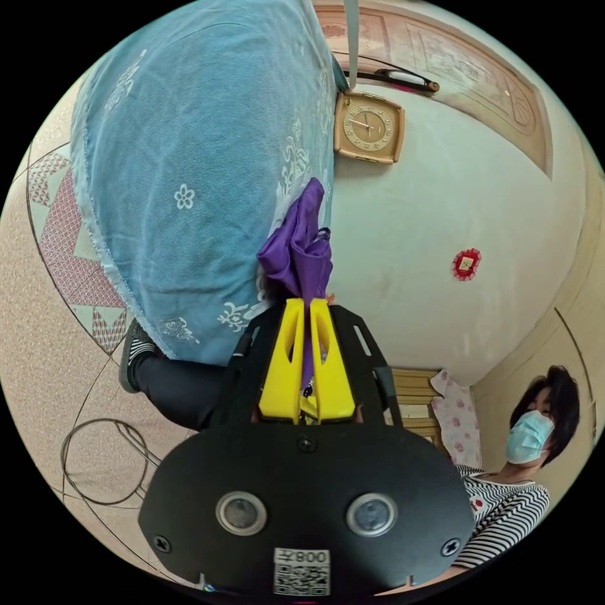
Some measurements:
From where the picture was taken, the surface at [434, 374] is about 183.7 centimetres away.
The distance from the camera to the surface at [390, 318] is 154.0 centimetres.
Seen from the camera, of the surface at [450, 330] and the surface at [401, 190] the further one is the surface at [450, 330].
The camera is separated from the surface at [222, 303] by 21.6 centimetres.
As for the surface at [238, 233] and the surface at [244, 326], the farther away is the surface at [244, 326].
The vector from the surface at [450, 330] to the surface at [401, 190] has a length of 145.6 centimetres.
